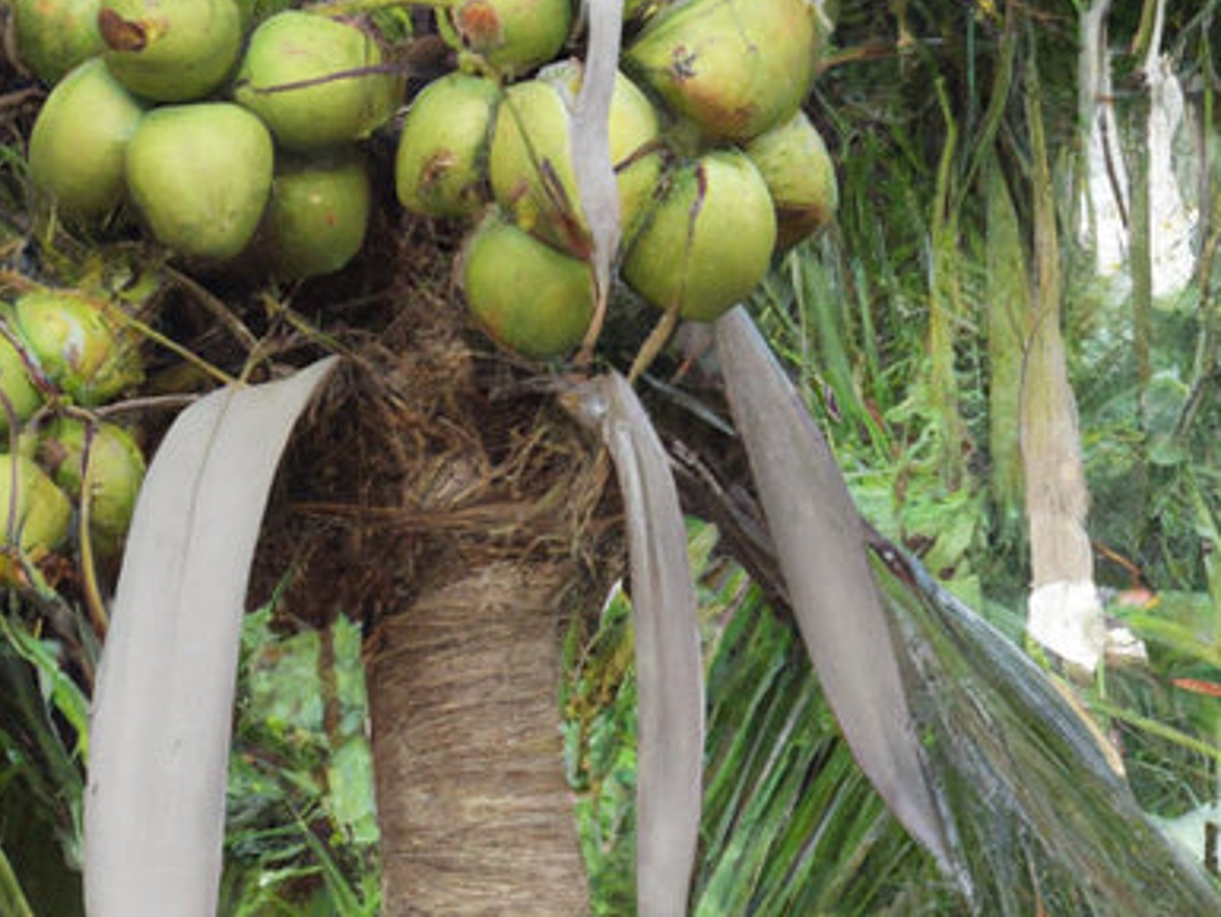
- depth reading for the unripe coconut at (731, 55) (m): 3.64
- sensor-to-cluster of coconut at (661, 147) distance (m): 3.64
- estimated 3D distance, the cluster of coconut at (661, 147) to the unripe coconut at (731, 55) (m): 0.14
